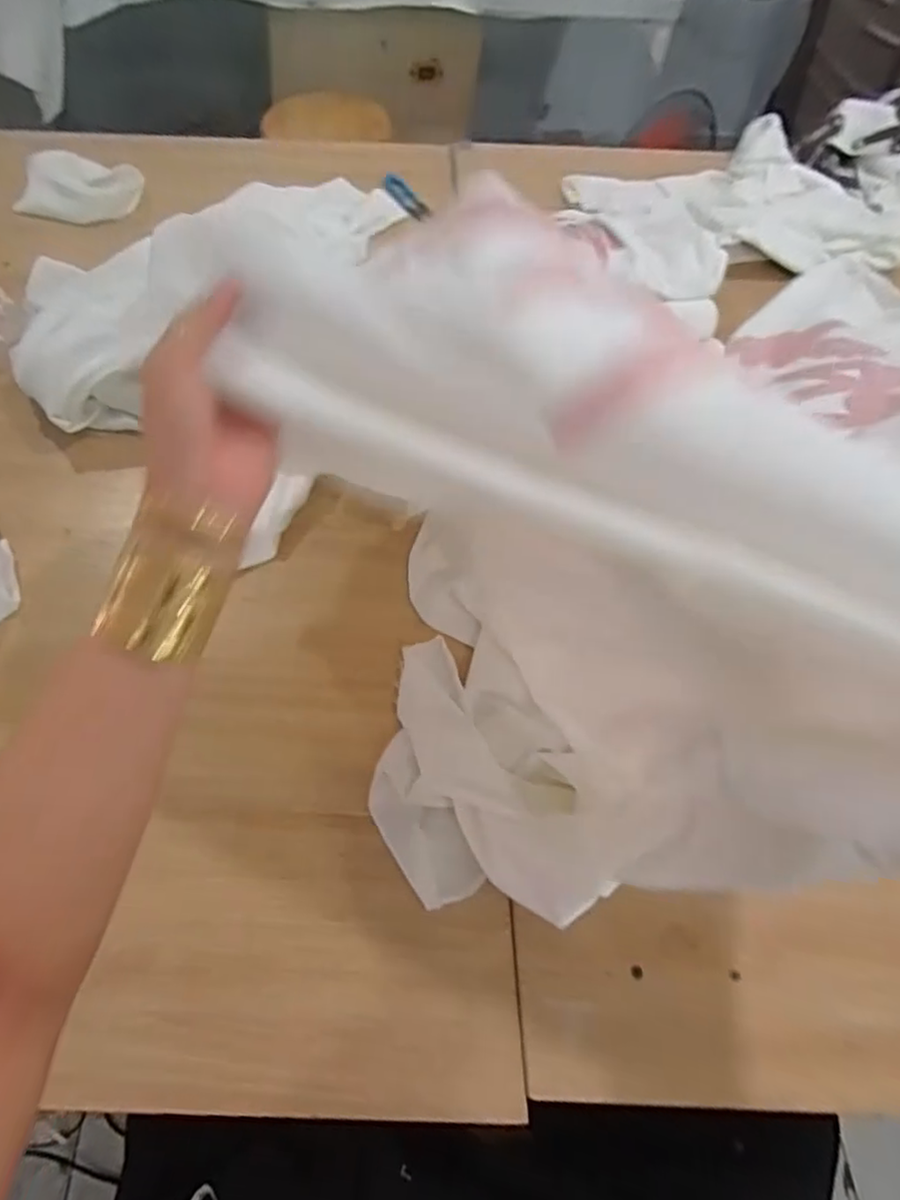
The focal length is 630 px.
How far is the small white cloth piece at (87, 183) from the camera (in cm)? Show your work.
Edge pixels: (25, 178), (140, 202)
Actual span ≈ 16.1 cm
Span in the image = √((140 - 25)² + (202 - 178)²) = 117 px
Depth = focal length · actual span / span in the image = 630 · 16.1 / 117 = 86.7 cm
